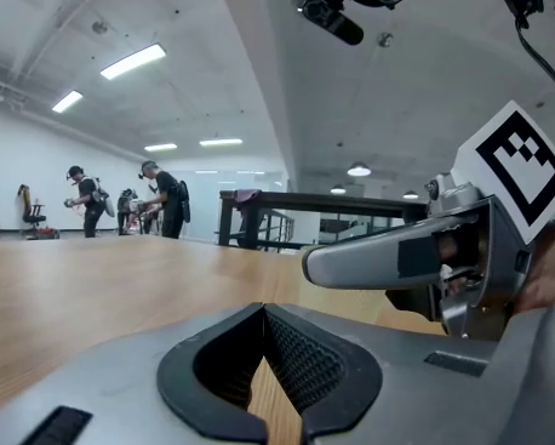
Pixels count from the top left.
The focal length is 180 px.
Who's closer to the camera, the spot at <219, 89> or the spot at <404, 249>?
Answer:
Going with the spot at <404, 249>.
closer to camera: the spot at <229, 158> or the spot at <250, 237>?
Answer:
Pretty sure it's the spot at <250, 237>.
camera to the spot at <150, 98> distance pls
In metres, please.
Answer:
3.03 meters or so.
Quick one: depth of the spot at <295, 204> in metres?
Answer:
Close to 0.86 meters.
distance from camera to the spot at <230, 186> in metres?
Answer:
Somewhere near 5.24 meters.
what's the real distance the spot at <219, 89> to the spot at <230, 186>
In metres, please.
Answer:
approx 2.72 meters
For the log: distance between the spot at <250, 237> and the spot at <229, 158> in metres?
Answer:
Straight line: 5.21 meters.
